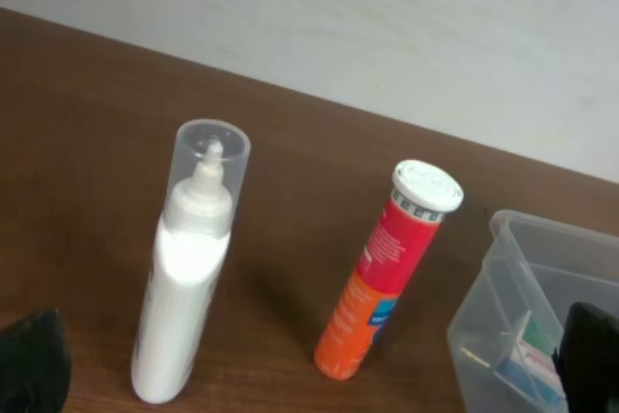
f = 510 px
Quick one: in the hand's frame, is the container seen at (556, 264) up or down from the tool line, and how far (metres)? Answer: Down by 0.136 metres.
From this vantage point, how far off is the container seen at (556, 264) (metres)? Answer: 0.327 metres.
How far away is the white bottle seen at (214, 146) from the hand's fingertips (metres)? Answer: 0.118 metres.
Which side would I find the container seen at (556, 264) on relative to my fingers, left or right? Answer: Right.
